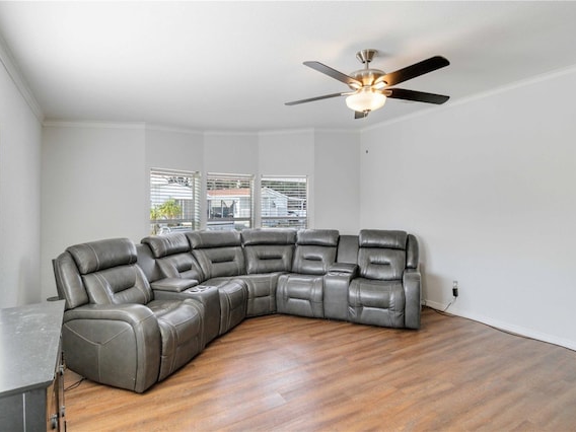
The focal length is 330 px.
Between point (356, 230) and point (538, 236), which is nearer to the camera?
point (538, 236)

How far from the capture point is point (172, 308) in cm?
286

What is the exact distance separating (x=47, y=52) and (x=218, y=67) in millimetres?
1355

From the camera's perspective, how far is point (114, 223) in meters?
4.81

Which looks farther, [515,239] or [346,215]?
[346,215]

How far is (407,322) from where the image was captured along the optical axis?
11.8 feet

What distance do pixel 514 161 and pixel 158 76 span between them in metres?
3.82

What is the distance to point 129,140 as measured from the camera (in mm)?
4862

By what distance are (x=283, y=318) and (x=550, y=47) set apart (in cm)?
374

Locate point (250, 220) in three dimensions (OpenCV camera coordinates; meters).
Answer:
(-0.64, 0.08, 5.64)

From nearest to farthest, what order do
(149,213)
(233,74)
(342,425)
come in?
1. (342,425)
2. (233,74)
3. (149,213)

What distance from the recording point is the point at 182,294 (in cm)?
326

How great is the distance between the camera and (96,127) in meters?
4.74

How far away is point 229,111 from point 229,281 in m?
2.20

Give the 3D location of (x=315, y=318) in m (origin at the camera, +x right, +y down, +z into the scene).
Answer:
(0.35, 1.28, 4.06)

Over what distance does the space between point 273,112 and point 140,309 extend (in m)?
2.99

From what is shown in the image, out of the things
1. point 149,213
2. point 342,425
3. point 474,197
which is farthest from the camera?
point 149,213

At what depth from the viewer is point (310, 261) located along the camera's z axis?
4674 mm

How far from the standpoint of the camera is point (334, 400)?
2.29 m

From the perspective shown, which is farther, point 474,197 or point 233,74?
point 474,197

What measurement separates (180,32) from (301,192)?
11.5 ft

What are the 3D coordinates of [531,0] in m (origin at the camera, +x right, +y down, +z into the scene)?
(1.54, -1.36, 2.06)

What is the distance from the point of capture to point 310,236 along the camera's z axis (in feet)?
15.7
